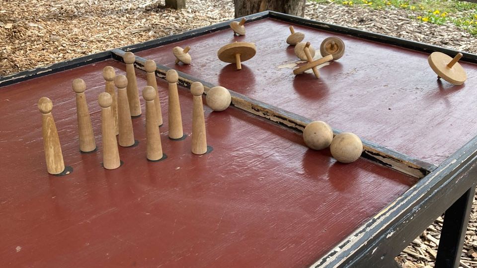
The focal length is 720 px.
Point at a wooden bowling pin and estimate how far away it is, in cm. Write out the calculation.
Position in the image: (50, 138)
Edge pixels: (43, 97), (56, 173)
Size in pixels = √((56 − 43)² + (173 − 97)²) = 77 px
Actual size ≈ 16.5 cm
Distance = focal length × actual size / size in pixels = 720 × 16.5 / 77 = 154.3 cm
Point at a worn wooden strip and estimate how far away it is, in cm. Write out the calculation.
Position in the image: (297, 123)
Edge pixels: (111, 51), (429, 170)
Size in pixels = √((429 − 111)² + (170 − 51)²) = 340 px
Actual size ≈ 82.1 cm
Distance = focal length × actual size / size in pixels = 720 × 82.1 / 340 = 173.9 cm
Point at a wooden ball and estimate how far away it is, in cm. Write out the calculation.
Position in the image: (346, 147)
Edge pixels: (329, 148), (362, 147)
Size in pixels = √((362 − 329)² + (148 − 147)²) = 33 px
Actual size ≈ 7.2 cm
Distance = focal length × actual size / size in pixels = 720 × 7.2 / 33 = 157.1 cm
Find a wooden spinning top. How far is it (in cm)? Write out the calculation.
Position in the image: (311, 62)
Edge pixels: (293, 71), (332, 55)
Size in pixels = √((332 − 293)² + (71 − 55)²) = 42 px
Actual size ≈ 12.1 cm
Distance = focal length × actual size / size in pixels = 720 × 12.1 / 42 = 207.4 cm
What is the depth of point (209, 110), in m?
1.866
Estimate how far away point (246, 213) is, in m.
1.439
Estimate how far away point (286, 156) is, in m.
1.641
